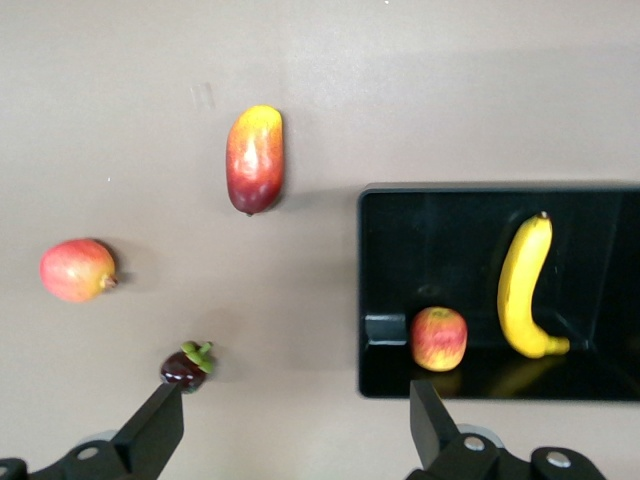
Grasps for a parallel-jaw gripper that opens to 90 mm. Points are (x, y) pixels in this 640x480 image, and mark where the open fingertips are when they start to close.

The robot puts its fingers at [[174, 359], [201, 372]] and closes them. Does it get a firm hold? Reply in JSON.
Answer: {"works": false, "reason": "too_narrow"}

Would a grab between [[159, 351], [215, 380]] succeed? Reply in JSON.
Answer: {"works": true}

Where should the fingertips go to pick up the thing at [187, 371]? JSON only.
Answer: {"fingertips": [[166, 346], [216, 375]]}

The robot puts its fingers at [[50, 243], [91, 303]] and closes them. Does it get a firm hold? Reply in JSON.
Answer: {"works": true}

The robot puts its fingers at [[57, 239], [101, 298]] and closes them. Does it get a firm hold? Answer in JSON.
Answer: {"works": true}

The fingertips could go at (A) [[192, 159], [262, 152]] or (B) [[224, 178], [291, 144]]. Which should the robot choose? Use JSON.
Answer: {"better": "B", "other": "finger_hits_object"}

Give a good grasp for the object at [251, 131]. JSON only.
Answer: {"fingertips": [[221, 161], [293, 162]]}

